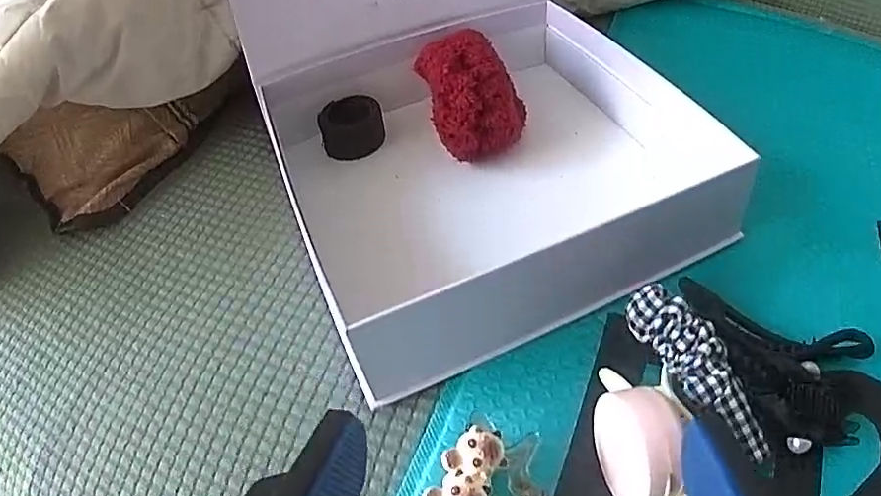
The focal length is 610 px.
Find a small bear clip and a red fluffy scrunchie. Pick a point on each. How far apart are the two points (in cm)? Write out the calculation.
Small bear clip: at (470, 482), depth ≈ 21.2 cm
Red fluffy scrunchie: at (470, 97), depth ≈ 34.6 cm
Gap in the image plane ≈ 17.5 cm
Depth gap = 34.6 - 21.2 = 13.4 cm
Distance = √(gap in the image plane² + depth gap²) = √(17.5² + 13.4²) = 22.0 cm
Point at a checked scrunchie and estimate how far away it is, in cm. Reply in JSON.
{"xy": [683, 343], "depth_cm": 25.7}
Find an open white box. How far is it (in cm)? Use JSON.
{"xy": [662, 219], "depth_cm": 29.3}
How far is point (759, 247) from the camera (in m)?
0.345
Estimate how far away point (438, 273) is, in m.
0.331
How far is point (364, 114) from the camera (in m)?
0.401
